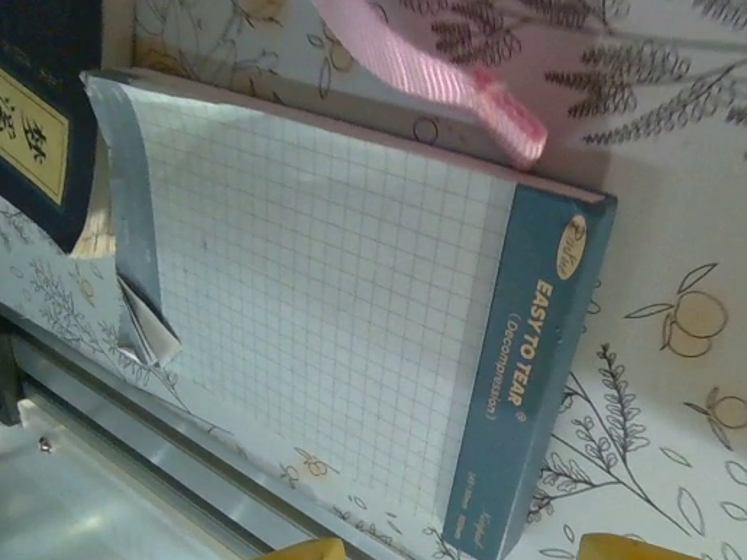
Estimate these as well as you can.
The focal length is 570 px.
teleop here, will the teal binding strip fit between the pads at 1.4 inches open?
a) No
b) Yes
b

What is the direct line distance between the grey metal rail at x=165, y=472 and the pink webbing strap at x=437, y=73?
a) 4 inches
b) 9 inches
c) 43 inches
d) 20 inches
b

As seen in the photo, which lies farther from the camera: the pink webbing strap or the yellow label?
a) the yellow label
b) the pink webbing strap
a

